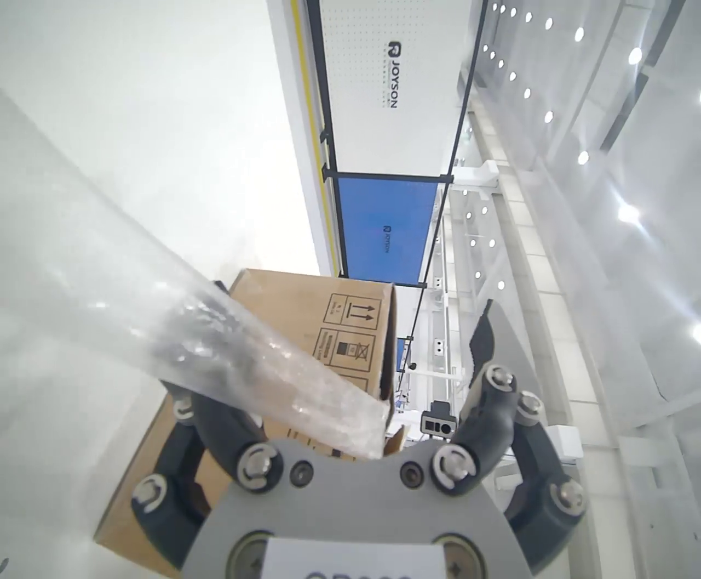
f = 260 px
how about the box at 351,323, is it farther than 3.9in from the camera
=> Yes
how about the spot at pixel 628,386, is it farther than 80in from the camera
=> Yes
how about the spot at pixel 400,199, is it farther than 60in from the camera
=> Yes
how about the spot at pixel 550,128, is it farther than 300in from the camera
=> No
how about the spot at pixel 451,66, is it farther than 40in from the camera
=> Yes
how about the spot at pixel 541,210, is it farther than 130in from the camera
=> Yes
